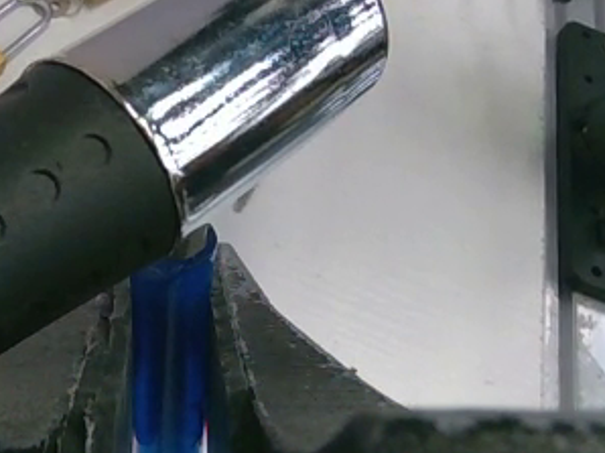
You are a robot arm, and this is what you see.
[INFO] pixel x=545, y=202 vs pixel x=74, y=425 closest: pixel x=74, y=425
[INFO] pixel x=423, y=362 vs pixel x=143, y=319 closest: pixel x=143, y=319
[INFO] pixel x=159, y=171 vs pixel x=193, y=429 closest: pixel x=159, y=171
